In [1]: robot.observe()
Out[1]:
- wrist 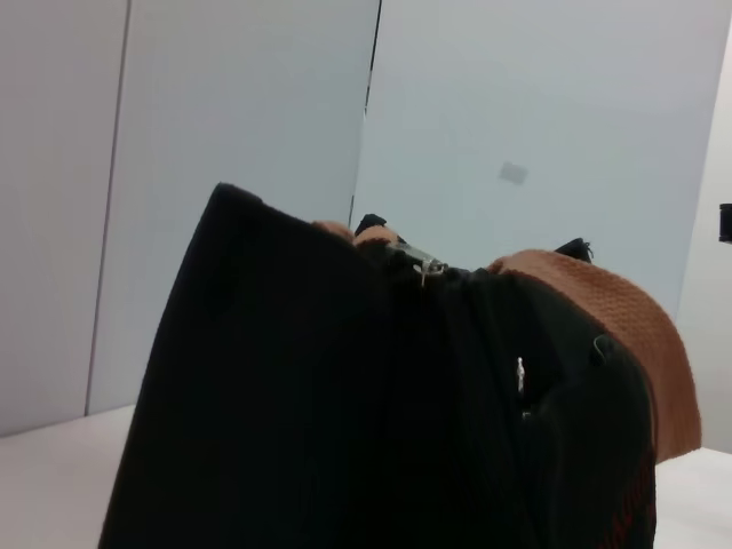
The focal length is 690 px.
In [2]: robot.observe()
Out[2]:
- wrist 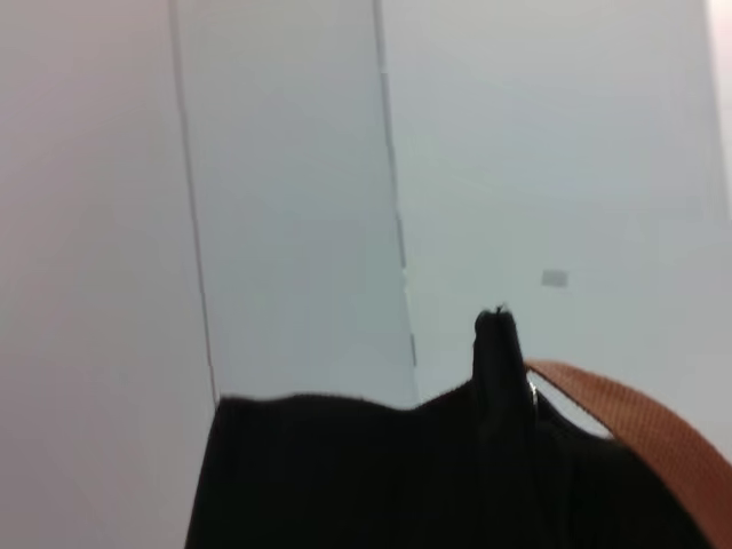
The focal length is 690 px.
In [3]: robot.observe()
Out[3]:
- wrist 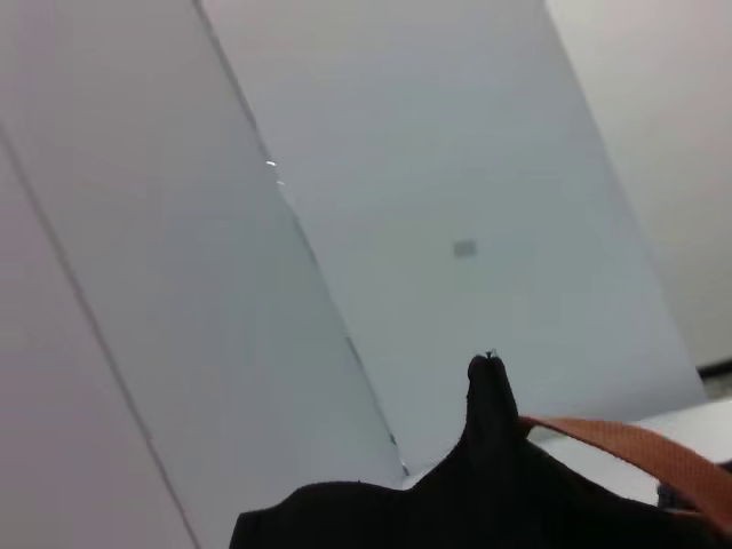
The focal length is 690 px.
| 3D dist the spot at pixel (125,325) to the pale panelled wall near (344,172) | 0.395 meters |
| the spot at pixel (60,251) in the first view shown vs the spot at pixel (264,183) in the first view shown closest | the spot at pixel (60,251) in the first view shown |
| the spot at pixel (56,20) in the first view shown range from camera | 0.485 meters |
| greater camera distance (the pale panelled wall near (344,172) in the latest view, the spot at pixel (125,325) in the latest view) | the pale panelled wall near (344,172) in the latest view |
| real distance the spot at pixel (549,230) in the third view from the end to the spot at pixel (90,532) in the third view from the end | 0.595 meters |
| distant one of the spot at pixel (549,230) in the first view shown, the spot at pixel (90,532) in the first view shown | the spot at pixel (549,230) in the first view shown |
